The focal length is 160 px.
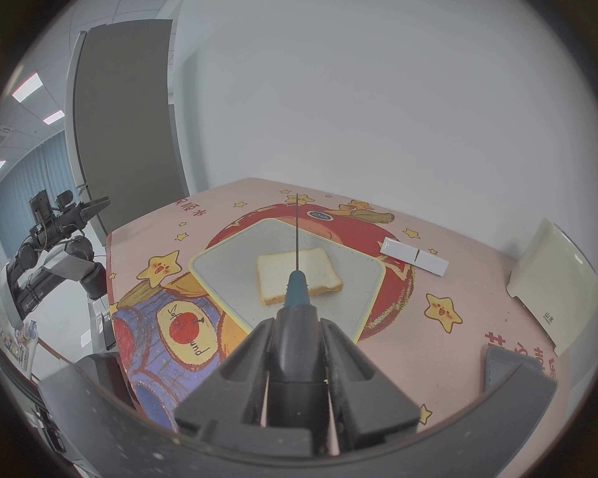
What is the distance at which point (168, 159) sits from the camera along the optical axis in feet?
1.983

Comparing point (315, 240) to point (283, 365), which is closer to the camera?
point (283, 365)

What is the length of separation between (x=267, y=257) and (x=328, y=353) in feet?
0.536

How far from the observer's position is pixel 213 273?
0.665ft

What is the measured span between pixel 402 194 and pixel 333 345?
1.393 ft

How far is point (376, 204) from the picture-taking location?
41.6cm

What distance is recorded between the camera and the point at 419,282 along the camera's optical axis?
0.193 meters

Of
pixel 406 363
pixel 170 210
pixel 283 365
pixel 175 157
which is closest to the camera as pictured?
pixel 283 365

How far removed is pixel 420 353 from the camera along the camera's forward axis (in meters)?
0.115

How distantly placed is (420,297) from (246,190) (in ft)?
1.660

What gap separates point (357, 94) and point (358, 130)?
97mm

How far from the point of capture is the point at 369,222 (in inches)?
13.20

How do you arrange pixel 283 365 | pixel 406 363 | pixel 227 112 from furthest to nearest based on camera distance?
pixel 227 112, pixel 406 363, pixel 283 365

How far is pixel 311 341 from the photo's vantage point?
66 mm

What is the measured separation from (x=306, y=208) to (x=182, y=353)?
351mm

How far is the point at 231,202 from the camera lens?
1.352ft

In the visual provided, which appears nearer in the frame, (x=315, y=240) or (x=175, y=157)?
(x=315, y=240)

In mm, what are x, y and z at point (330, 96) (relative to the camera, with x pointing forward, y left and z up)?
(339, -87, 379)

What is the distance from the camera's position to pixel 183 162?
95.1 cm

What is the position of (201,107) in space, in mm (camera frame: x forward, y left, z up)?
(611, 500, 678)

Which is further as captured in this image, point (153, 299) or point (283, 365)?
point (153, 299)

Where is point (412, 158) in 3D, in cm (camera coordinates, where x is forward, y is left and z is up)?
(31.1, -27.3, 19.2)

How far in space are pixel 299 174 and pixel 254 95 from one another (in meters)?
0.346
